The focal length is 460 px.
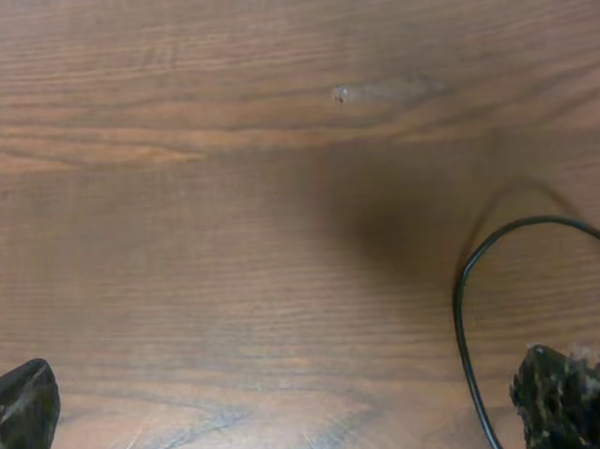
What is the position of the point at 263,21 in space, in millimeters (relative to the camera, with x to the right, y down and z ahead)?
(-31, -167, 381)

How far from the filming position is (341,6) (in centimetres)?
38.1

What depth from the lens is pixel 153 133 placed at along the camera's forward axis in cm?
35.5

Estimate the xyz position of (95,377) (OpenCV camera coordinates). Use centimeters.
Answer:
(-13.7, 10.3, 29.9)

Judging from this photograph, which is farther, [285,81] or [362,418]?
[285,81]

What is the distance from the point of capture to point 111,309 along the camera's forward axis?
0.313 meters

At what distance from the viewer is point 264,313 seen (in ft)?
1.004

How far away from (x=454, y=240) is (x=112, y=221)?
243 millimetres

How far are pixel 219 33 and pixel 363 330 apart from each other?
26.5 centimetres

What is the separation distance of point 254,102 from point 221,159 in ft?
0.174

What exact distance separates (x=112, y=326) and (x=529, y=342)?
0.892 feet

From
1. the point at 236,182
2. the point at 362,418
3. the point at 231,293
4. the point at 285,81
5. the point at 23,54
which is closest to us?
the point at 362,418

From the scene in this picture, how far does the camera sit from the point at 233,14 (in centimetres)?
38.6

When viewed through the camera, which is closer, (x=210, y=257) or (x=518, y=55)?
(x=210, y=257)

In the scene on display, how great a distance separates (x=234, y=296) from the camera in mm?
311

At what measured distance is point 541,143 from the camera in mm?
331

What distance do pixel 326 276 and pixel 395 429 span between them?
103 millimetres

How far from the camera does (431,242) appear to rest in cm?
31.4

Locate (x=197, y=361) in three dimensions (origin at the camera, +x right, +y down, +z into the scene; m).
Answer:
(-0.068, 0.091, 0.299)

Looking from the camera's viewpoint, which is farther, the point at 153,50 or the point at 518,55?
the point at 153,50

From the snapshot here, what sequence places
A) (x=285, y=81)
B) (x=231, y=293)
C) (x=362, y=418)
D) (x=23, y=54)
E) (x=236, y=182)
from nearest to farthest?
(x=362, y=418), (x=231, y=293), (x=236, y=182), (x=285, y=81), (x=23, y=54)

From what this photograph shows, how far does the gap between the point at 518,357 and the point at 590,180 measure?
13.2 centimetres

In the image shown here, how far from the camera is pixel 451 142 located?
33.6 centimetres
